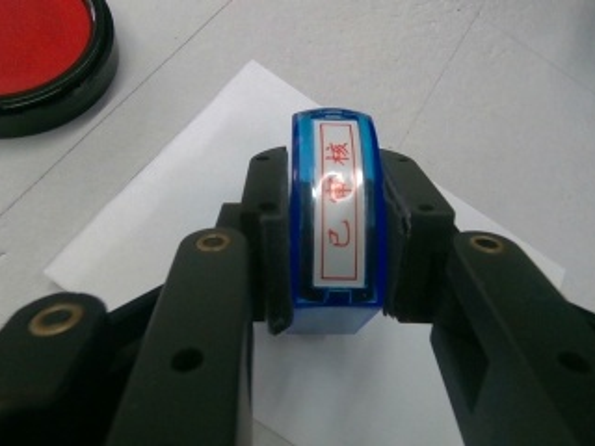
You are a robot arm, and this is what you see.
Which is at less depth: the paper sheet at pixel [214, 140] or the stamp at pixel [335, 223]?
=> stamp
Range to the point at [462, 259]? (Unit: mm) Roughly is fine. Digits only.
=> 74
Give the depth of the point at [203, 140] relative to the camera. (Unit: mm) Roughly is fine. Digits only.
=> 142
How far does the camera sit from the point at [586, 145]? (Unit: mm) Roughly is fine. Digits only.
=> 184
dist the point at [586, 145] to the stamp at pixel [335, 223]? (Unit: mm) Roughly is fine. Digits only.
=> 156
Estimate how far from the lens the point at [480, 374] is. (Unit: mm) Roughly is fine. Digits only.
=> 71
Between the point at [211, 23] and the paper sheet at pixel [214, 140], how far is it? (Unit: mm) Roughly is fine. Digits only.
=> 54
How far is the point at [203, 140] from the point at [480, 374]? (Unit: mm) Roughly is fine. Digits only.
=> 112
